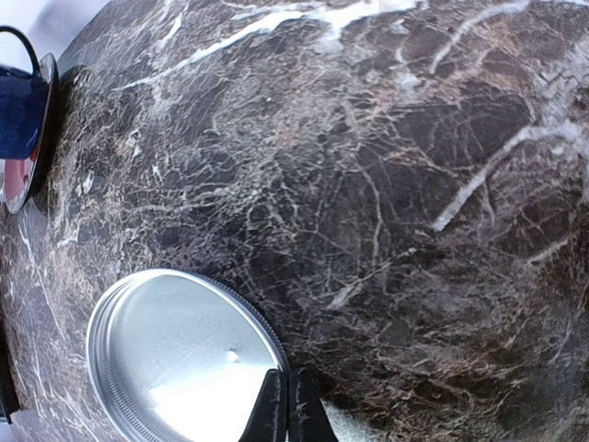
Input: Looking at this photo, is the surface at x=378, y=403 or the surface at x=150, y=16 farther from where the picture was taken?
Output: The surface at x=150, y=16
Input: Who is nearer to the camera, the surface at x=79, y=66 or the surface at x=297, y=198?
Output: The surface at x=297, y=198
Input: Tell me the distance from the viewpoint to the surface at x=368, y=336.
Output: Approx. 9 centimeters
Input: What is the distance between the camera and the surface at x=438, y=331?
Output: Approx. 8 centimeters
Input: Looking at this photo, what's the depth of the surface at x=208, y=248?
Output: Approx. 12 centimeters
